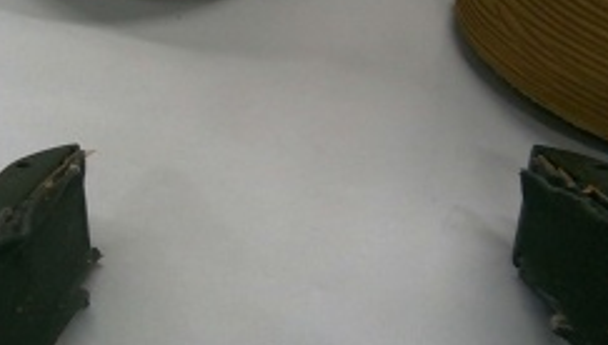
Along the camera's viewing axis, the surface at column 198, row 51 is 5.1 in out.
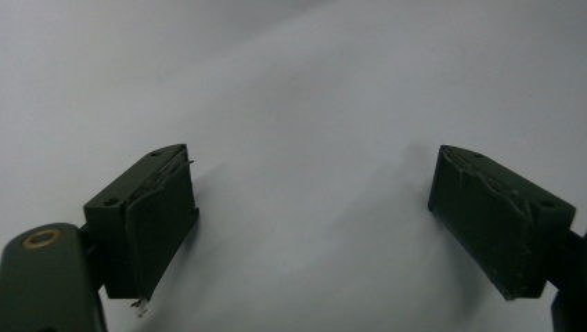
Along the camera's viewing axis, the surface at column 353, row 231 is 3.9 in out.
